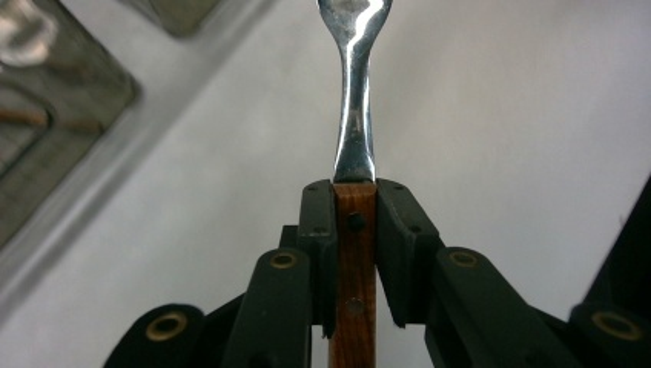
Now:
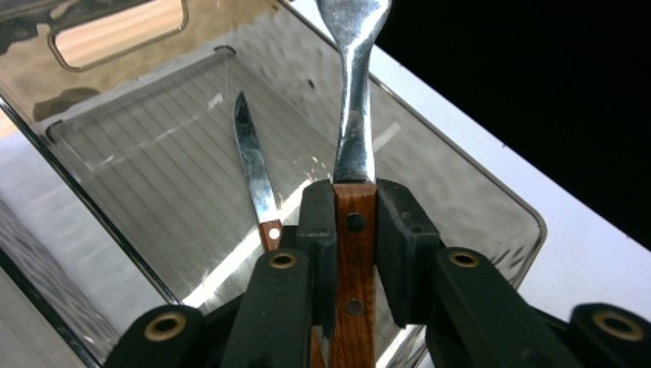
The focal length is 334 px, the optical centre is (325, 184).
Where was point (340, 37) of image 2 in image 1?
moved
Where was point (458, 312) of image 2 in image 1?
on the gripper
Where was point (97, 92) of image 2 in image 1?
out of view
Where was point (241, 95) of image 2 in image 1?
out of view
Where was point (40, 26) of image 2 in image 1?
out of view
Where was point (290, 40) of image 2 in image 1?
out of view
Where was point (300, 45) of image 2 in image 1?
out of view
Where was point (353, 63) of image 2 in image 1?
moved
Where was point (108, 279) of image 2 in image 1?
out of view
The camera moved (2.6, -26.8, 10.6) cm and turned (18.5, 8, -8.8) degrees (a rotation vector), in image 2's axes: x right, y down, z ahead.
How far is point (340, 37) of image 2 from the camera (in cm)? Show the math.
Same point in image 1: it moved, so can't triangulate
Depth by eye ≈ 8.7 cm
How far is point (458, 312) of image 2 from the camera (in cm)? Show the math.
Same point in image 1: it moves with the camera, so can't triangulate
Depth by eye ≈ 5.7 cm
